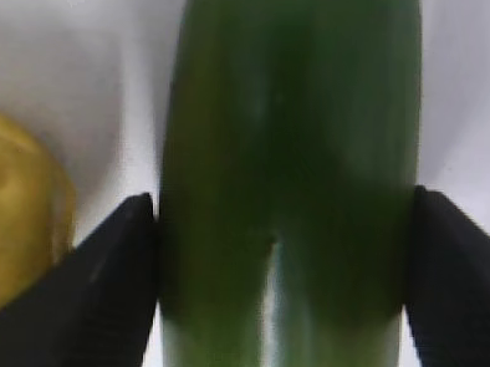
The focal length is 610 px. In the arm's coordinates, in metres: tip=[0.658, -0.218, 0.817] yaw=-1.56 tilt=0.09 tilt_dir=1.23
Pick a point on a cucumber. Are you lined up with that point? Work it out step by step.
Cucumber: at (291, 142)
Where the gripper would land: (281, 228)
Offset right in the picture ≈ 0.002 m
Offset up in the picture ≈ 0.029 m
Picture right, in the arm's axes = (cos(yaw), sin(yaw)) = (cos(-1.56), sin(-1.56)) = (0.011, -1.000)
Picture up, in the arm's axes = (-sin(yaw), cos(yaw)) = (1.000, 0.011)
Move = offset right × picture right + offset up × picture up = 0.002 × (0.011, -1.000) + 0.029 × (1.000, 0.011) = (0.029, -0.002) m
Goal = tip + move = (0.658, -0.218) + (0.029, -0.002) = (0.687, -0.220) m
Length of the move = √(0.029² + (-0.002)²) = 0.029 m
Lined up (within 0.02 m)? 0.029 ≥ 0.02, so no
